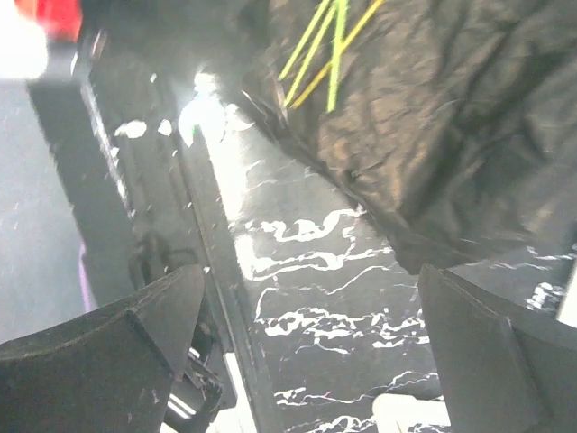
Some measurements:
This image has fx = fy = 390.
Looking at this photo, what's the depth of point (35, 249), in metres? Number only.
0.42
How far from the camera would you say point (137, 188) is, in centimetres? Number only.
41
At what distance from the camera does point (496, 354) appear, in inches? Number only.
3
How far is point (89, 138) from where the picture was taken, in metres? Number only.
0.39
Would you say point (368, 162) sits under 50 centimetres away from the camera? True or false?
True.
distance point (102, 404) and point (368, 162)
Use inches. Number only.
14
